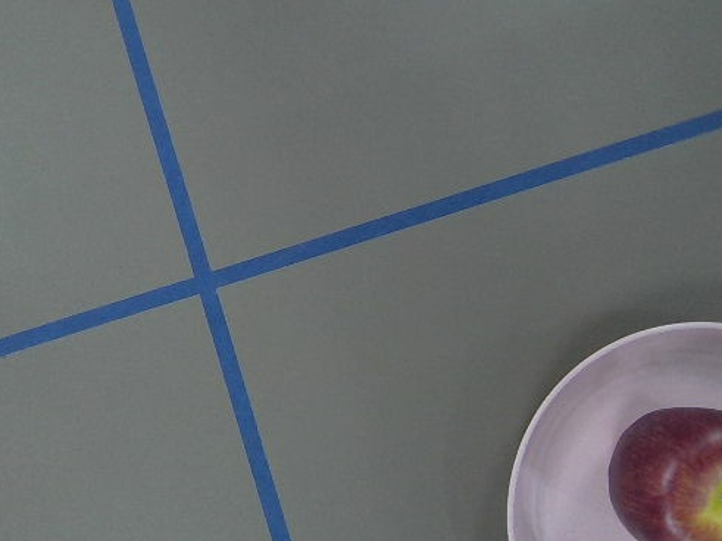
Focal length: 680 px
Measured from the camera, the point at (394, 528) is 37.9 cm away.
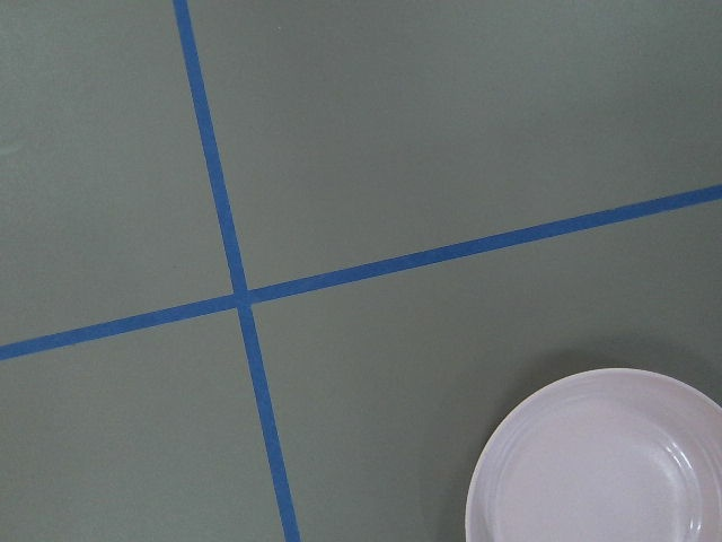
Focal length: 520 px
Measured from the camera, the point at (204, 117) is 38.4 cm away.
